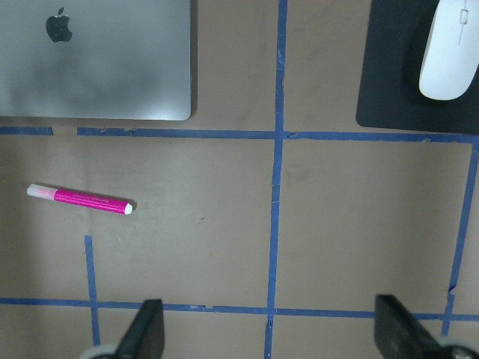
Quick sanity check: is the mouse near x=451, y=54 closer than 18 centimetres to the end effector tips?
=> No
